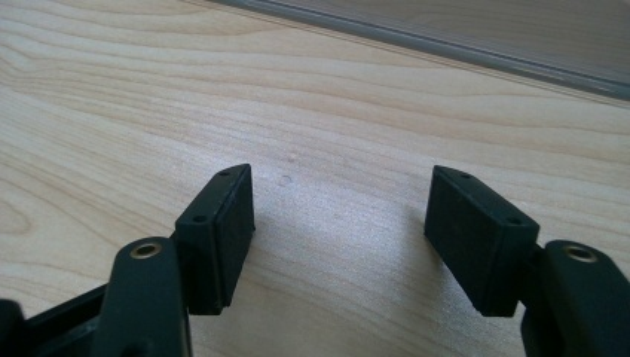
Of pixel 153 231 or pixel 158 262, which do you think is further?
pixel 153 231

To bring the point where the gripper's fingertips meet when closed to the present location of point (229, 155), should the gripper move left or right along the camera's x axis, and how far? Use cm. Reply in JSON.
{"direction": "left", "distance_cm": 4.2}

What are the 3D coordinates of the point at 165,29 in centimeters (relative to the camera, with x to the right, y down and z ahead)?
(-7.4, -7.4, 15.9)

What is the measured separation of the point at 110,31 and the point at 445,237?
17.7 centimetres

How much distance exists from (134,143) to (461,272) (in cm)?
12.3

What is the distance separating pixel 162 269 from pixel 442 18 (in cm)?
17.0

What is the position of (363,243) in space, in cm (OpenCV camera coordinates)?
(1.6, 2.2, 10.9)

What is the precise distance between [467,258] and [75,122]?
0.496ft

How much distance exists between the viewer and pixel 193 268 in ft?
0.22

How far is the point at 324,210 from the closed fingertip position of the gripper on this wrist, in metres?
0.007

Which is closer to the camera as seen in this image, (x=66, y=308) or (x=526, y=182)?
(x=66, y=308)

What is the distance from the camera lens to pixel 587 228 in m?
0.11

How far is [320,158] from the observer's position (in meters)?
0.12

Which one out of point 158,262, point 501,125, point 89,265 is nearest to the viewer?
point 158,262

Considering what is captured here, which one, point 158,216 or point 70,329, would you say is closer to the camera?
point 70,329

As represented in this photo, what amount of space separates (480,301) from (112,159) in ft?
0.43

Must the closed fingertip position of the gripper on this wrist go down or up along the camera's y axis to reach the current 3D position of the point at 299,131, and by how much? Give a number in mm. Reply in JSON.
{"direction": "up", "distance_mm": 25}

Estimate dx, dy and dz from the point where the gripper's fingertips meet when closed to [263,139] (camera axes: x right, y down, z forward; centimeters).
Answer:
(-2.9, -2.2, 1.6)

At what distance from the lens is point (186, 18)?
0.16 meters

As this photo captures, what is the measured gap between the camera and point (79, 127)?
5.14 inches

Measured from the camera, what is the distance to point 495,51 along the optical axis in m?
0.15

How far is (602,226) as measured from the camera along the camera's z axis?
11.3 centimetres

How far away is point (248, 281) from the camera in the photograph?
103mm

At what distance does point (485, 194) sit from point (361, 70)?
89 millimetres

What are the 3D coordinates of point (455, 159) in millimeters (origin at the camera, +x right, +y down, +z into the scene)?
(55, -7, 125)

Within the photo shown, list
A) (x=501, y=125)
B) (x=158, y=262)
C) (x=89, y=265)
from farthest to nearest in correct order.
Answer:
(x=501, y=125)
(x=89, y=265)
(x=158, y=262)

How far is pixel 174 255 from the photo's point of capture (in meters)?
0.06
